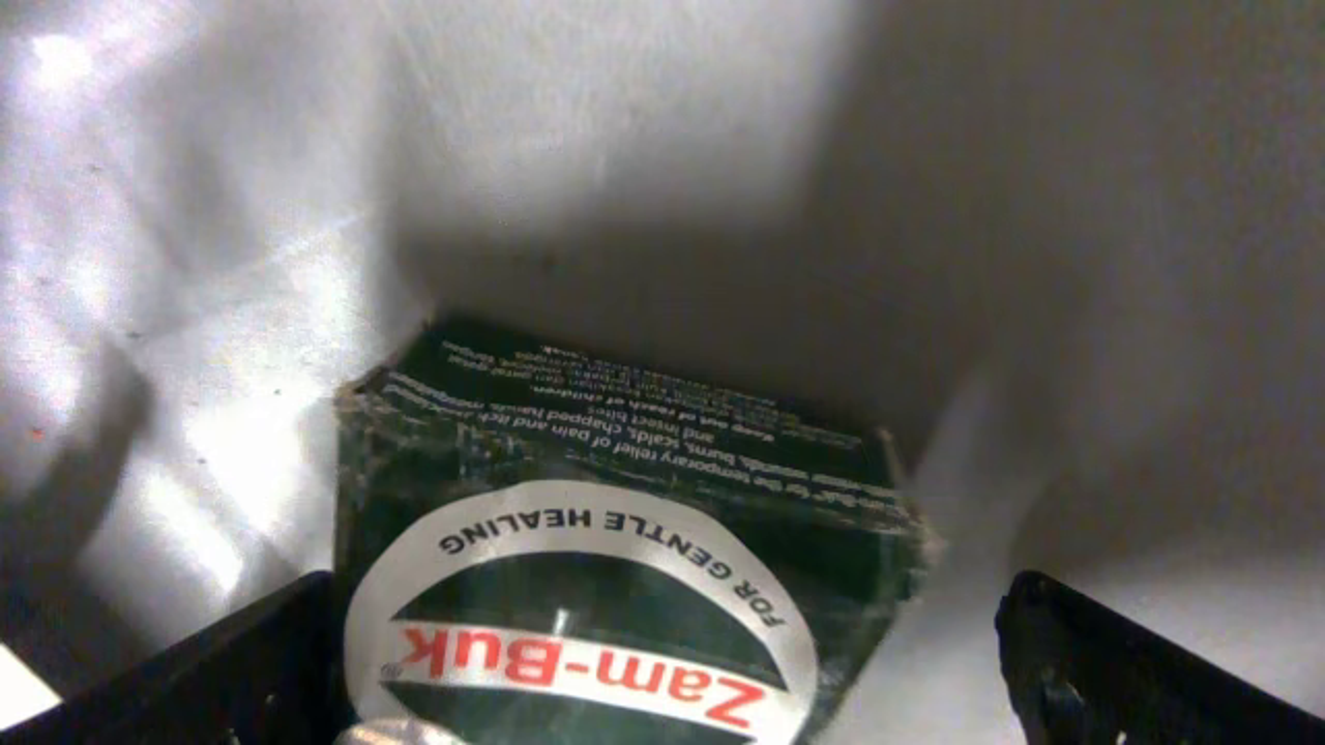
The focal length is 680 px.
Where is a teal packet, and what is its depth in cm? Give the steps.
Position in the image: (632, 541)
Opposite edges: (338, 530), (924, 537)
Apparent span = √((924 - 338)² + (537 - 530)²) = 586 px
True span ≈ 6.3 cm
Depth = focal length × true span / apparent span = 680 × 6.3 / 586 = 7.3 cm
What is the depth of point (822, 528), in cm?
7.0
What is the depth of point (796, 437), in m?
0.082
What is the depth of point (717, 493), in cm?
6.9
